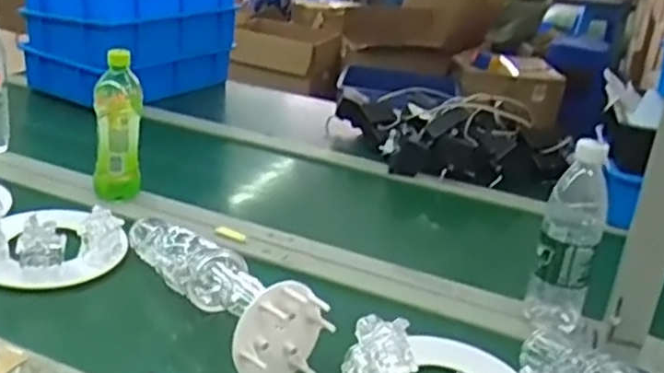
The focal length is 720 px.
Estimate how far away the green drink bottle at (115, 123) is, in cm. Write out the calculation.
Edges: (118, 47), (118, 200)
Actual span ≈ 21.8 cm
Apparent span = 200 − 47 = 153 px
Depth = focal length × actual span ÷ apparent span = 720 × 21.8 ÷ 153 = 102.6 cm
